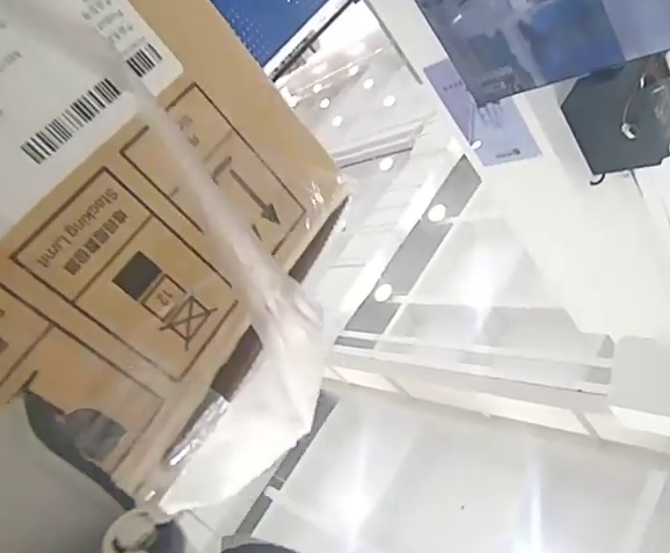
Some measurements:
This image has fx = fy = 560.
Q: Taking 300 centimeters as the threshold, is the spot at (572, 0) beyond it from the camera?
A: Nope.
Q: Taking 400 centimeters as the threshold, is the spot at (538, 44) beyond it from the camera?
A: Nope.
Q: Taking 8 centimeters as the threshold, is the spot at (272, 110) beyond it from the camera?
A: Yep.
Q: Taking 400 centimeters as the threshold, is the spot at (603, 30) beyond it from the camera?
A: Nope.
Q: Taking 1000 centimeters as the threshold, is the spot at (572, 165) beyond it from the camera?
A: Nope.
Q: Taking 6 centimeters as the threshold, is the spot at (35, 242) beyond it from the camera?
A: Yep.
